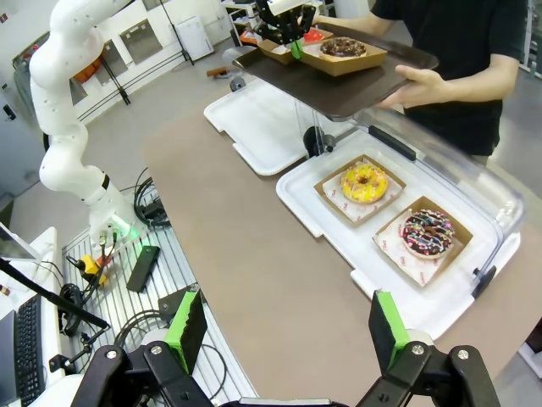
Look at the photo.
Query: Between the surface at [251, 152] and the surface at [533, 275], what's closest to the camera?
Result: the surface at [533, 275]
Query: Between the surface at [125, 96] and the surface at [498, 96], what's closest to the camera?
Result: the surface at [498, 96]
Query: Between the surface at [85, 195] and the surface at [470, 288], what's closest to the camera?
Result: the surface at [470, 288]
